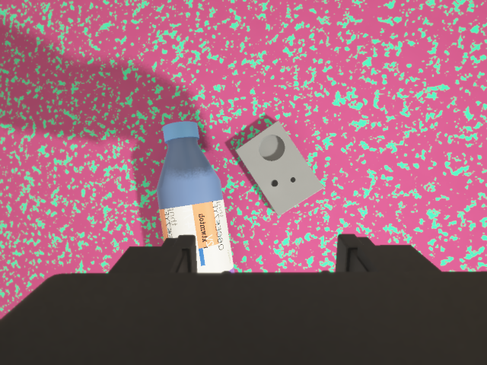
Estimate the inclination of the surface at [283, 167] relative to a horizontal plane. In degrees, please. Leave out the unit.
0

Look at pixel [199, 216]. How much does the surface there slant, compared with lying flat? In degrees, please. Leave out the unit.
32

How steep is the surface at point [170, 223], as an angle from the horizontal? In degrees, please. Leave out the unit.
21

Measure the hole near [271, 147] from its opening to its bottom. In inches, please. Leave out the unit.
0.3

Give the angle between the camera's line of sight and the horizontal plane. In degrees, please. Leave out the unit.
78

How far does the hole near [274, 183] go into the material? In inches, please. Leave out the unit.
0.3

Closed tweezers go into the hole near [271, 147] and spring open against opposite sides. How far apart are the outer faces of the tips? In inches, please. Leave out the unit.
0.9

